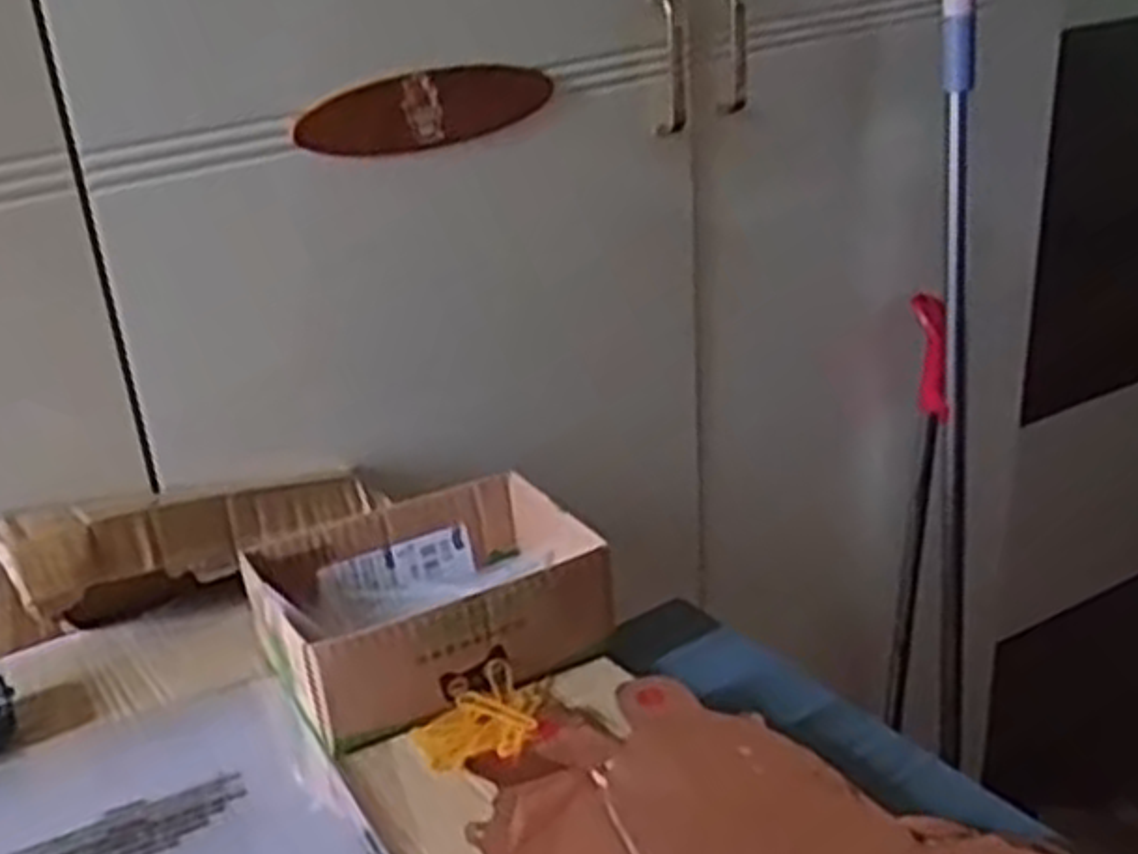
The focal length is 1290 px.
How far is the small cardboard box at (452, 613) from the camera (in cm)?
74.6
